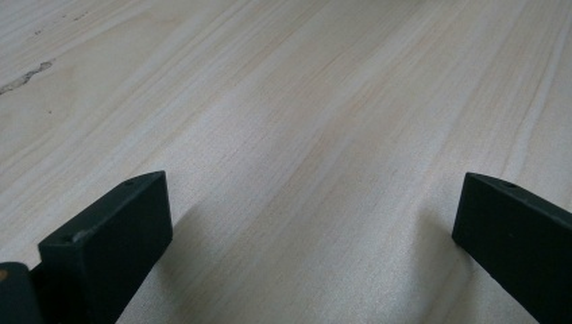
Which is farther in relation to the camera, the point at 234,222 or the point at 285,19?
the point at 285,19

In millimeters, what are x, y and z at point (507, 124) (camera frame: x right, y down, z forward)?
(92, -16, 121)

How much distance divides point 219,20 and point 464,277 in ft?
0.502

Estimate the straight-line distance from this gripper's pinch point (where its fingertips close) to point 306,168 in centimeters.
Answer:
0.6

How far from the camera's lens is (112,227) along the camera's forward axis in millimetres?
61

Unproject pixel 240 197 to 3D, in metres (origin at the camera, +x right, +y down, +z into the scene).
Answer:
(-0.017, 0.013, 0.107)

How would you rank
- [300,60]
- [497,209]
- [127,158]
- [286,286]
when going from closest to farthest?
1. [497,209]
2. [286,286]
3. [127,158]
4. [300,60]

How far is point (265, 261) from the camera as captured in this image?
9.7 centimetres

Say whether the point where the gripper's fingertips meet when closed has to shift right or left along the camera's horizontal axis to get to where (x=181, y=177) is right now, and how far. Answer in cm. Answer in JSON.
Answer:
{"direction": "left", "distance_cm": 4.9}

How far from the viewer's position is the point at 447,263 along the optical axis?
0.318 feet

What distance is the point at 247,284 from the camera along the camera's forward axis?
94 millimetres

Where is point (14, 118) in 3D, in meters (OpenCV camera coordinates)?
(-0.114, -0.019, 0.122)

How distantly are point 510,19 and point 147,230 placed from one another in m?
0.191

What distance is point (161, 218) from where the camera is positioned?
8.0 cm

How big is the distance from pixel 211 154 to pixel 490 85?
0.413 ft

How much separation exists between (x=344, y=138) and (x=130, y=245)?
0.084 meters

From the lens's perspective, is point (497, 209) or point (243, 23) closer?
point (497, 209)

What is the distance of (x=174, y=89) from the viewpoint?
0.129 meters

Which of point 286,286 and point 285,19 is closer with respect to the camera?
point 286,286

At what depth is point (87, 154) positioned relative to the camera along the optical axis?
115mm

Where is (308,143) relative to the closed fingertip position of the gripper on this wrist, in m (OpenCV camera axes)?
(-0.001, -0.015, 0.003)

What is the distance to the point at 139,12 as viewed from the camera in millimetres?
151

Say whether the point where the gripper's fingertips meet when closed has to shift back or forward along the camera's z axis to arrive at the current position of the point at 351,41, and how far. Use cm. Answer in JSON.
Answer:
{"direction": "forward", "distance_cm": 2.9}

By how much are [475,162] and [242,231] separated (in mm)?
93

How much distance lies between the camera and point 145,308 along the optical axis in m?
0.091

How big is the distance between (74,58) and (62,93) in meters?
0.021

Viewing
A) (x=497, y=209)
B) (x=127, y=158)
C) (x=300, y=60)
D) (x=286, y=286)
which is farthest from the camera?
(x=300, y=60)
